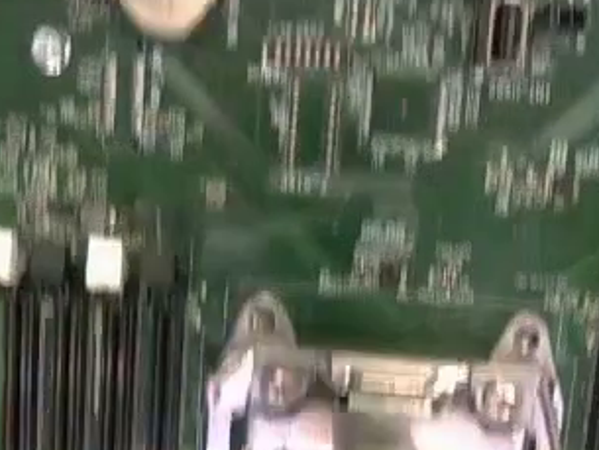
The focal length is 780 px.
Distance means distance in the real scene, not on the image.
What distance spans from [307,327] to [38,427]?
6.2 centimetres

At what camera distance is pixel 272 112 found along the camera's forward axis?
0.16 metres

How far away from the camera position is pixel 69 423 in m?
0.17

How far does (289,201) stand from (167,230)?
26 mm

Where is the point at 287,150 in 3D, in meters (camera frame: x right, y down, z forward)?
(-0.002, -0.016, 0.164)

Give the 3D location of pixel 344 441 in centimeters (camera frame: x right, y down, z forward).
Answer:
(0.9, 4.4, 15.7)

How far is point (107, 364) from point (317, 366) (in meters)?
0.04

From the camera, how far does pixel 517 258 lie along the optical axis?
165mm

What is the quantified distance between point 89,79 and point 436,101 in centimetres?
7.2

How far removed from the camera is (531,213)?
0.16 meters

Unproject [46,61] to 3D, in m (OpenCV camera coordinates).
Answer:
(-0.052, -0.034, 0.163)

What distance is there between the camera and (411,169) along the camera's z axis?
16.4cm

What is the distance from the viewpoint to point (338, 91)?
0.534 ft

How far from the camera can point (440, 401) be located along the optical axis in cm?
15.7

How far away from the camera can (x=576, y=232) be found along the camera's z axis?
0.17 m

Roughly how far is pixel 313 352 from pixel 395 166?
43 mm

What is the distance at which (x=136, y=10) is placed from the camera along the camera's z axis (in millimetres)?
161

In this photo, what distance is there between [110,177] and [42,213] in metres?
0.02
